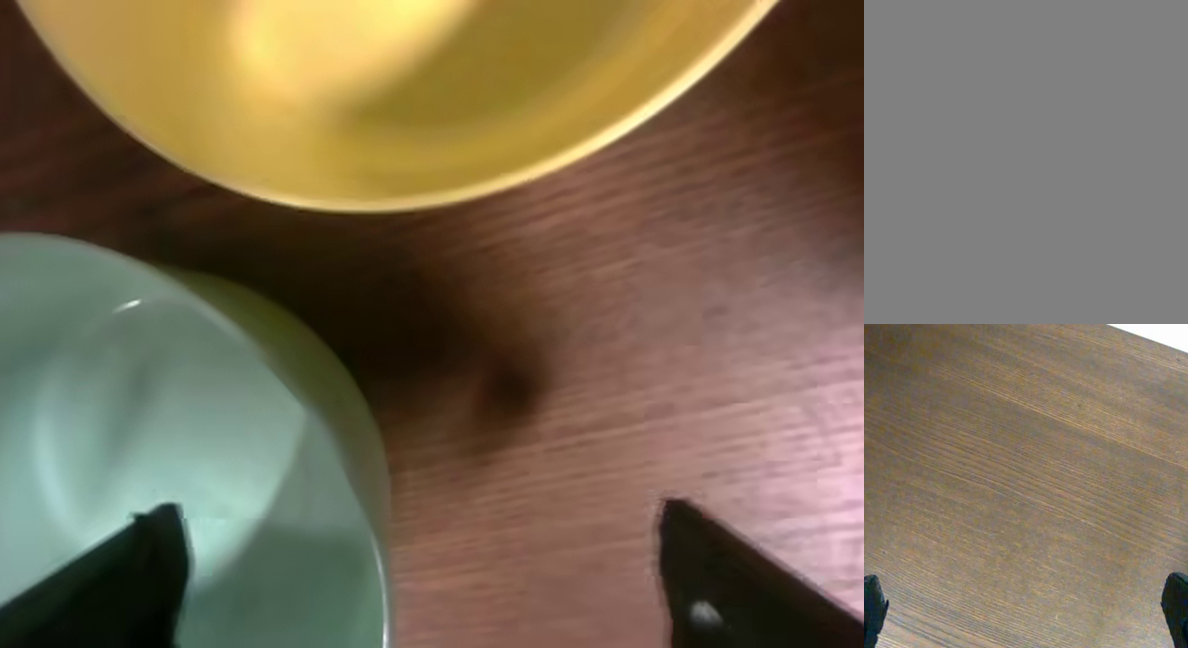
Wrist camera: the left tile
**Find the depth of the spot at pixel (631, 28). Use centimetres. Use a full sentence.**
The distance from the camera to the spot at pixel (631, 28) is 10.6 cm.

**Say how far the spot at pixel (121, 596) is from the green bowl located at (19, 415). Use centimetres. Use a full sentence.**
The distance of the spot at pixel (121, 596) from the green bowl located at (19, 415) is about 10.0 cm.

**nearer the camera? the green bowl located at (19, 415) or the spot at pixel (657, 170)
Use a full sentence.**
For the green bowl located at (19, 415) versus the spot at pixel (657, 170), closer to the camera is the spot at pixel (657, 170).

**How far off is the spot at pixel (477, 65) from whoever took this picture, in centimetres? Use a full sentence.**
The camera depth at the spot at pixel (477, 65) is 11.5 cm.

